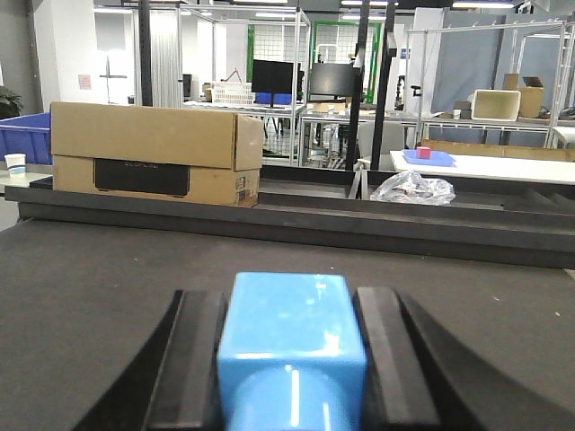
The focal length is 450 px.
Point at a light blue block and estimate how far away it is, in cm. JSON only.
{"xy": [293, 314], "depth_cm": 9.9}
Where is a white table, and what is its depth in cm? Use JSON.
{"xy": [486, 167], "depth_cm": 208.5}
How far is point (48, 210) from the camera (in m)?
1.097
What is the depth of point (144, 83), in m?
2.007
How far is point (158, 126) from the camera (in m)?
1.025
